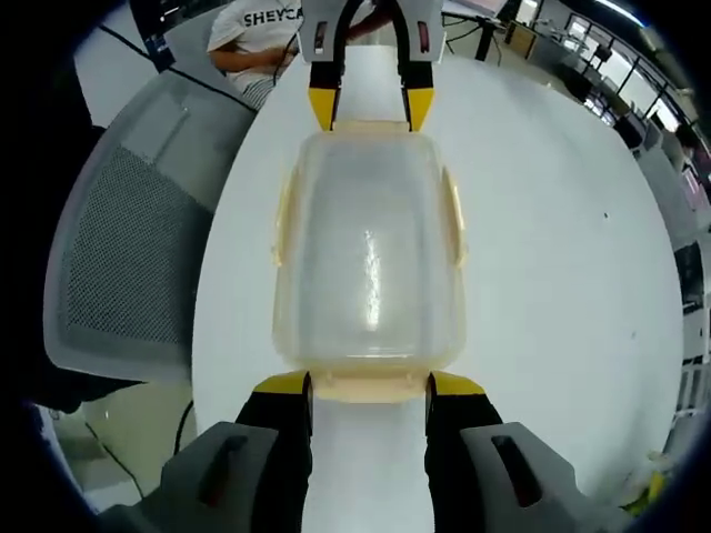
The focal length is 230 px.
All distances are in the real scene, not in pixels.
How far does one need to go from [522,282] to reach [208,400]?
1.135 ft

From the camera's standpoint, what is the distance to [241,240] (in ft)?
0.73

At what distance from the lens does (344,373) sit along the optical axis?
4.30 inches

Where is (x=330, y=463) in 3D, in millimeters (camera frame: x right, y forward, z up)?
(-30, 158, -175)

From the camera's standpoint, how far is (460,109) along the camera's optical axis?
11.48 inches

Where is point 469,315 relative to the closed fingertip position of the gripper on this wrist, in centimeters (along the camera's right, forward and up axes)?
(8.5, 7.0, 1.3)

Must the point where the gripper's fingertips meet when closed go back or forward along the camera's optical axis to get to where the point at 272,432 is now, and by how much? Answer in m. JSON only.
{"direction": "back", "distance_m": 0.071}

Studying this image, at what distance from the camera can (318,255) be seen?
0.20 m

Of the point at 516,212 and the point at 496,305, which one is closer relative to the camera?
the point at 496,305

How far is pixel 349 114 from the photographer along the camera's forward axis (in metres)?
0.28

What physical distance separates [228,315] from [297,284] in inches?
3.36

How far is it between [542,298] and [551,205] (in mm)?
137

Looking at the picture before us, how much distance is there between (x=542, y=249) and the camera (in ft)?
0.71

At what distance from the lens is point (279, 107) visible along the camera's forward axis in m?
0.30

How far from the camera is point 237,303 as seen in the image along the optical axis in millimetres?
203

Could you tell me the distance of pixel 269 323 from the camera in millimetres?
198

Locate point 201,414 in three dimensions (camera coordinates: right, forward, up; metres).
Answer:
(-0.170, 0.167, -0.152)

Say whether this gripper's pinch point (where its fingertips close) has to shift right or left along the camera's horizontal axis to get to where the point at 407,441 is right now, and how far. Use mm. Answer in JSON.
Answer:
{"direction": "right", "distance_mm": 27}

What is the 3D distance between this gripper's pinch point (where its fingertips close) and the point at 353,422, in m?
0.09

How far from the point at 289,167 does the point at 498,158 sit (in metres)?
0.27

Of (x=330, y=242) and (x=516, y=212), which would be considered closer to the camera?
(x=330, y=242)

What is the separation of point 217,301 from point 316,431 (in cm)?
15.7

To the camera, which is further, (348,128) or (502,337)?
(502,337)

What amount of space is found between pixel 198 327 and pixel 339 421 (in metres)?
0.17

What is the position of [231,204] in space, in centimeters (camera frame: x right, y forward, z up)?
(-15.5, 23.8, 7.6)

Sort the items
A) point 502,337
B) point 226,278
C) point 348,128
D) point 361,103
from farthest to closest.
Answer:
point 361,103
point 226,278
point 502,337
point 348,128

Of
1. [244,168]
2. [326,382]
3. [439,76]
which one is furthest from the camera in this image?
[439,76]
